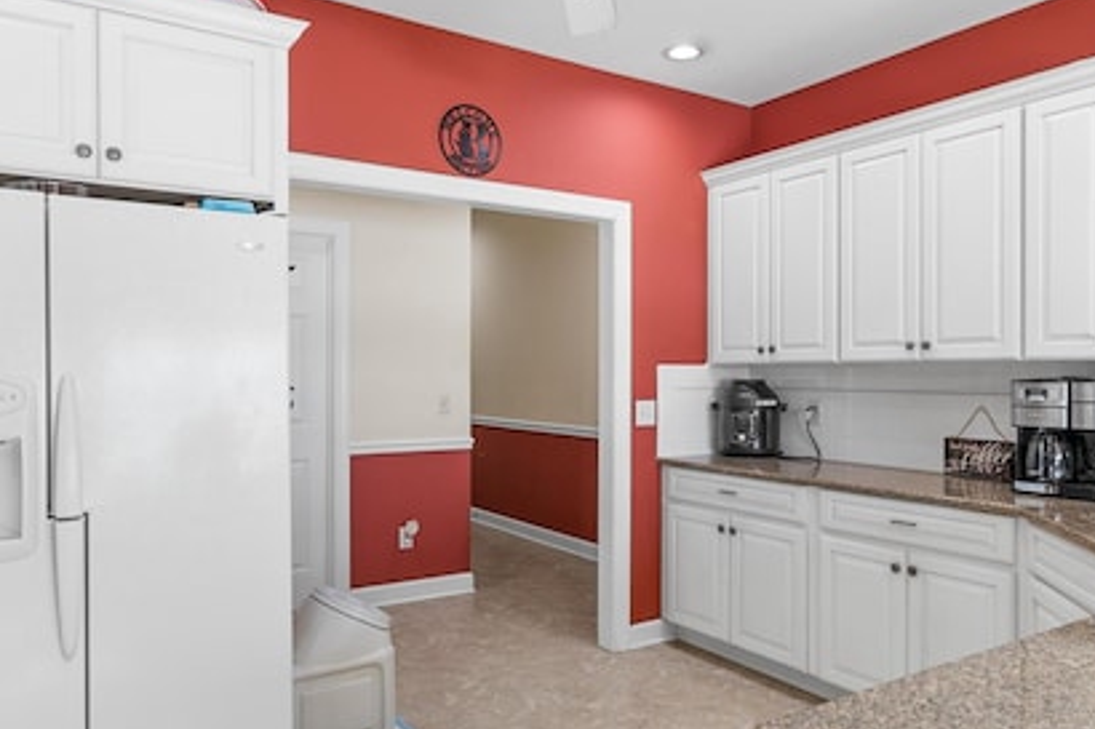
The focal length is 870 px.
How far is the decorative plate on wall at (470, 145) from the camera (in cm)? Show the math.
Edge pixels: (470, 103), (470, 177)
Real size ≈ 30.0 cm
Size in the image = 177 − 103 = 74 px
Depth = focal length × real size / size in the image = 870 × 30.0 / 74 = 352.7 cm
